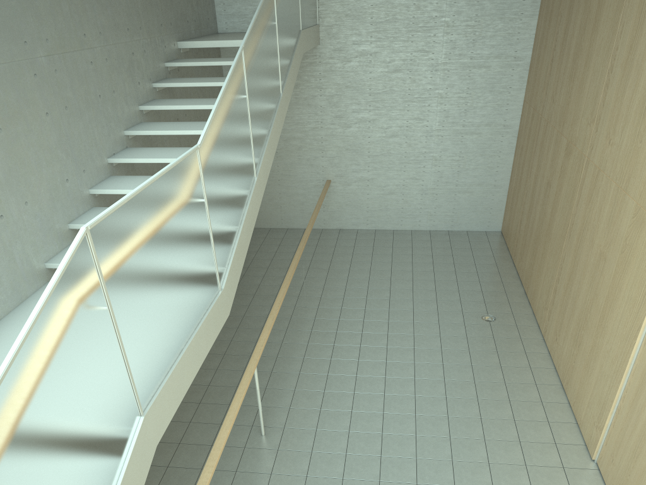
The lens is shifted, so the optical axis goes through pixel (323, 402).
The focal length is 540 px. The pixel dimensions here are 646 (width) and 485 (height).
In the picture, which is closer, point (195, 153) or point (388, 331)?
point (195, 153)

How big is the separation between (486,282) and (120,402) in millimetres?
6446

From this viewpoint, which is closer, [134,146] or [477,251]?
[134,146]

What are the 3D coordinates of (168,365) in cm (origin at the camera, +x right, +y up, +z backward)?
(-92, 22, -318)

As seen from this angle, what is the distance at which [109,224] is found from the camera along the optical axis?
244 centimetres

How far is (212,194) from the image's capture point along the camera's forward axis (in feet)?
12.4

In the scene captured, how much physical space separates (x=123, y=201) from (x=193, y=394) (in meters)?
3.42

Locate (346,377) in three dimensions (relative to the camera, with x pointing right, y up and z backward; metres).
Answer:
(0.26, 0.28, -5.98)

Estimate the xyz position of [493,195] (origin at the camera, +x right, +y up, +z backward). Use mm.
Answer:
(2904, 3530, -9122)

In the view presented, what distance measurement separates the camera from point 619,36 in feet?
15.4

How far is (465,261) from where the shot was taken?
332 inches

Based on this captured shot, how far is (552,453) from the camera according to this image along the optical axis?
492 centimetres

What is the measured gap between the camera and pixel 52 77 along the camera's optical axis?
14.3 feet

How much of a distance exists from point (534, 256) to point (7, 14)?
6.10 m

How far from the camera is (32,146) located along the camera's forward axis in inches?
164

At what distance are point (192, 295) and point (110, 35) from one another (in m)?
3.54

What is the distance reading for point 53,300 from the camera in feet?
6.78

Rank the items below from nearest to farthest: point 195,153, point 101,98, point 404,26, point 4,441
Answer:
1. point 4,441
2. point 195,153
3. point 101,98
4. point 404,26

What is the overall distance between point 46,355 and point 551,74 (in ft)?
24.1

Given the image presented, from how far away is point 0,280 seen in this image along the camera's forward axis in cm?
391

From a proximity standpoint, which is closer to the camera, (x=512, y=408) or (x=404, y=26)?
(x=512, y=408)

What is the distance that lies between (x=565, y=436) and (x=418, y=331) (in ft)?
7.62

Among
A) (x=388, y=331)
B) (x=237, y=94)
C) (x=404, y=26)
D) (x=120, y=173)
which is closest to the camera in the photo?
(x=237, y=94)
